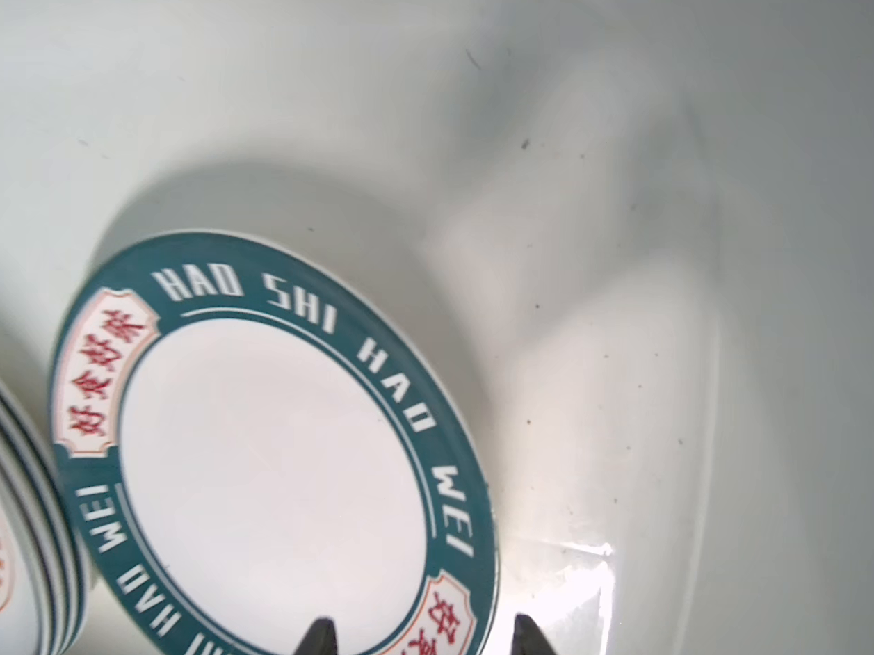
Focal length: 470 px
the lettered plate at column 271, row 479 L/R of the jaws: Left
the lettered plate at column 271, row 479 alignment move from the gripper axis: Left: 5.2 centimeters; down: 2.4 centimeters
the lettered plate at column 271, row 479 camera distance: 17.3 centimeters
